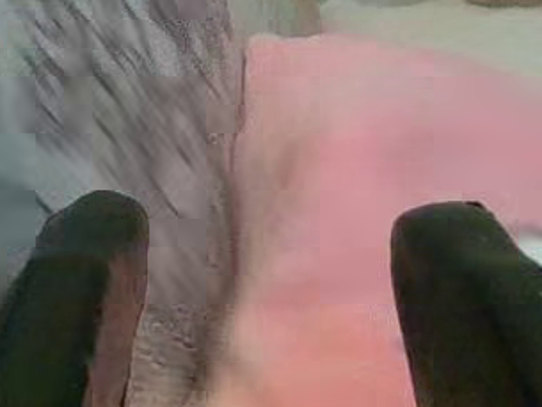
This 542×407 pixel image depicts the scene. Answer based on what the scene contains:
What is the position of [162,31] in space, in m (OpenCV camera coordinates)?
(-0.036, -0.056, 0.232)

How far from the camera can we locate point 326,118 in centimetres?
24.9

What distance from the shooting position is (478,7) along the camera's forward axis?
3.205 feet

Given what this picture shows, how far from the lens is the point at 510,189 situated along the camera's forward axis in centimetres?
23.0

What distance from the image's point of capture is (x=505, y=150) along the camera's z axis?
0.812 ft

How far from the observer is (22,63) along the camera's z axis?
0.140 m

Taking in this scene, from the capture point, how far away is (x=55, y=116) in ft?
0.483

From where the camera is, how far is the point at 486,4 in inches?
38.91

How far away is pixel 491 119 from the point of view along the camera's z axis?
0.860 ft

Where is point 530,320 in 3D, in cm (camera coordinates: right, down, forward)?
(2.4, 1.1, 7.1)

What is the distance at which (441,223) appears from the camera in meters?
0.094

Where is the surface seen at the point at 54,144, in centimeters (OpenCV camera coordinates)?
(-4.4, -1.2, 14.4)

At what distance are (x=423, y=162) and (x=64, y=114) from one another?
11.9cm
